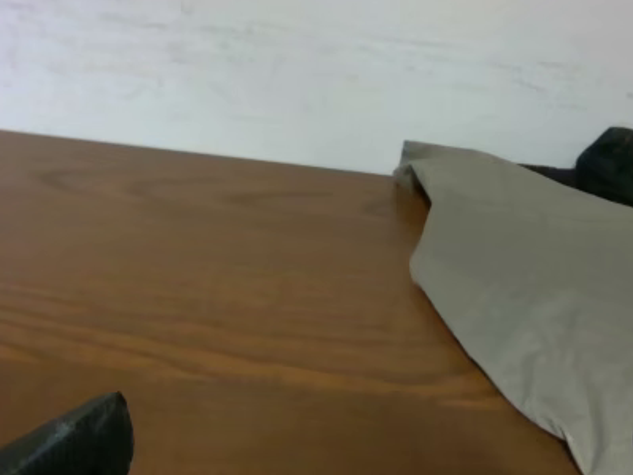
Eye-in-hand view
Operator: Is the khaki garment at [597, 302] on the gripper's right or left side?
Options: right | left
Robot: right
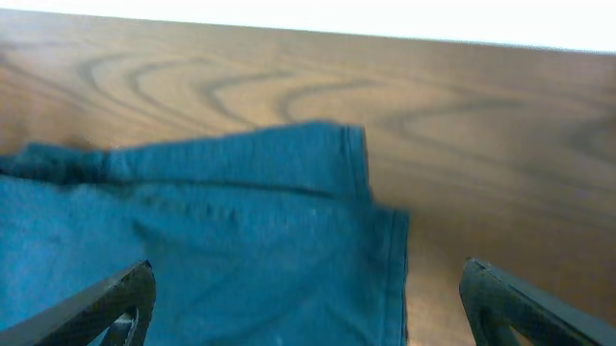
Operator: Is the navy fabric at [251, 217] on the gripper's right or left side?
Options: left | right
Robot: left
